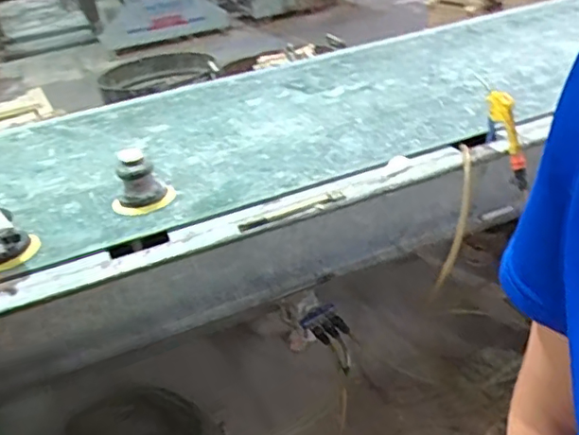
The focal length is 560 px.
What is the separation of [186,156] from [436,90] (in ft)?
2.224

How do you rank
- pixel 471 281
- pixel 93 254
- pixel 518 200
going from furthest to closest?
pixel 471 281
pixel 518 200
pixel 93 254

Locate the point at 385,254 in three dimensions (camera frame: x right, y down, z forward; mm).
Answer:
(202, 79, 1170)

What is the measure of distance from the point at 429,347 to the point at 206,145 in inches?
33.25

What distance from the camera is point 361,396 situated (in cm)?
138.2

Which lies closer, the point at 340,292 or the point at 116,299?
the point at 116,299

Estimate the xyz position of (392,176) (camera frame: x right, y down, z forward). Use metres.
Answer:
(0.200, -0.080, 1.085)

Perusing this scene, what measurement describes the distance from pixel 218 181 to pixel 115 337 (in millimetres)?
358

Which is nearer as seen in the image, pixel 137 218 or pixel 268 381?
pixel 137 218

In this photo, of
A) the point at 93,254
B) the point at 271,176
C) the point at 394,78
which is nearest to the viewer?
the point at 93,254

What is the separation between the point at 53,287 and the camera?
34.99 inches

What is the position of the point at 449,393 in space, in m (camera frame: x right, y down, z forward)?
(0.402, 0.443, 1.396)

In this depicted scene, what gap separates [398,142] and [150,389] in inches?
35.03

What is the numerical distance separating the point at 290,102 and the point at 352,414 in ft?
2.723

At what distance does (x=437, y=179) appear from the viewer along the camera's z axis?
1.098m

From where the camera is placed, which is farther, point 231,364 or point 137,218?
point 231,364

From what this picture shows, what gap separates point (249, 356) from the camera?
156.3cm

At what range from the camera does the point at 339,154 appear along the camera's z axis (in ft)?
3.928

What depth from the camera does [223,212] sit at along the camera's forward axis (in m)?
1.026

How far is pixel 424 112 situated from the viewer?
1319mm

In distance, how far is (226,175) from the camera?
1149 mm

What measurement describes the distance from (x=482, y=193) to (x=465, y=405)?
0.541 metres

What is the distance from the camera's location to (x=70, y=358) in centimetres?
97.6
